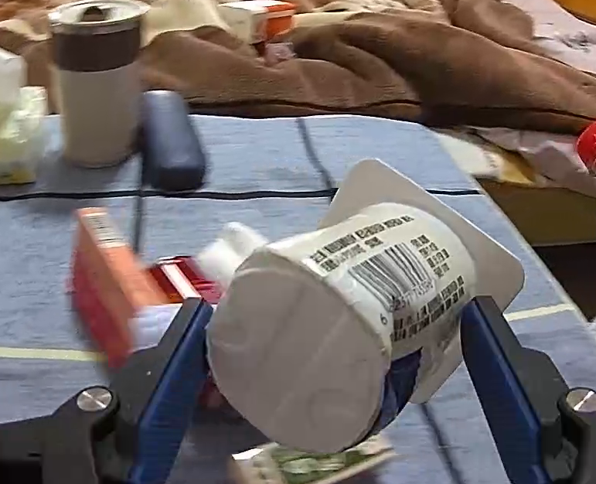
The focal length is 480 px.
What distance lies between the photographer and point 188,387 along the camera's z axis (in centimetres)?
9.5

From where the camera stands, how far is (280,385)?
0.096 m

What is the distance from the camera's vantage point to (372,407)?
9.1 centimetres

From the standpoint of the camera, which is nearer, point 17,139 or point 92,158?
point 17,139

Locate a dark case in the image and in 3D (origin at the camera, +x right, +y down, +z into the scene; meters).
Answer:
[170,141], at (-0.113, -0.085, 0.401)

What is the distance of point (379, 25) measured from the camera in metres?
0.766

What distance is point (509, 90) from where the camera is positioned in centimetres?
71.4

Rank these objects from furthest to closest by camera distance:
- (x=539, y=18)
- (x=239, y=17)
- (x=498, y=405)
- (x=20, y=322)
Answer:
1. (x=539, y=18)
2. (x=239, y=17)
3. (x=20, y=322)
4. (x=498, y=405)

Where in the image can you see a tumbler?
(97,91)

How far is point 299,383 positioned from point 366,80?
716 millimetres

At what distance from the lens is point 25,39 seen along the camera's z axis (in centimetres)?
63.6

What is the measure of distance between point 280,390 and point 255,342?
0.44 inches

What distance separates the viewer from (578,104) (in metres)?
0.724

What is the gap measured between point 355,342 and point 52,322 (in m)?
0.245

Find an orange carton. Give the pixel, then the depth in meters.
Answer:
(104, 292), 0.243 meters

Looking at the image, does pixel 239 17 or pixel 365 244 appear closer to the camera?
pixel 365 244

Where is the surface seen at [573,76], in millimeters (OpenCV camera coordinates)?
(550, -318, 792)

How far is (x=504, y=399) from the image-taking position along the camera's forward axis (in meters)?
0.080

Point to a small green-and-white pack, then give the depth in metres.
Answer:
(305, 470), 0.195 metres

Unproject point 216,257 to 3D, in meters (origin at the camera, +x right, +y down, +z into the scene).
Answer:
(-0.053, 0.011, 0.307)

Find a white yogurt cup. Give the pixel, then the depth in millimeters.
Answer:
(336, 331), 91 millimeters

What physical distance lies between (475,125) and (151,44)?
575mm
